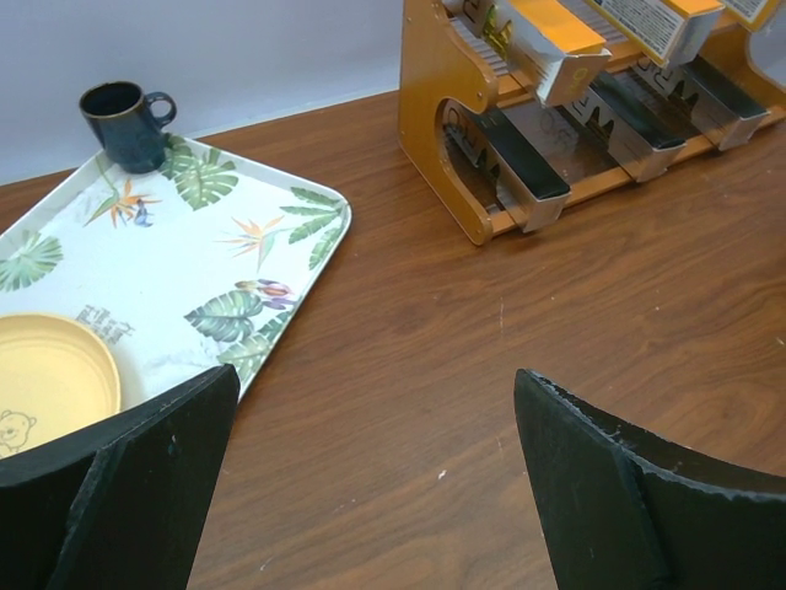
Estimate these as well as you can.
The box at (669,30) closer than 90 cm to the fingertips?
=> yes
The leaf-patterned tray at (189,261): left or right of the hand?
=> left
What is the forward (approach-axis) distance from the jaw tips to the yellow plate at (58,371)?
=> 14.4 cm
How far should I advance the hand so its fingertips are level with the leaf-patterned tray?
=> 26.8 cm
